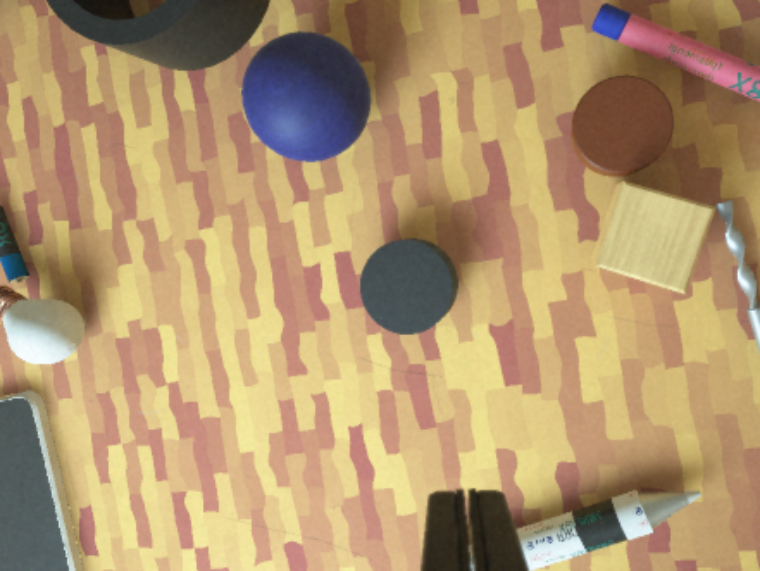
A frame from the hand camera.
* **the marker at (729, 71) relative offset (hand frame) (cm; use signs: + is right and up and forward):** 11.7, 8.7, 14.7
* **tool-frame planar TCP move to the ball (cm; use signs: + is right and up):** -5.7, 7.7
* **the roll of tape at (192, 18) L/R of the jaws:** left
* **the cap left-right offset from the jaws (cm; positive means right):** -1.6
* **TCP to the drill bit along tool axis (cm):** 12.8
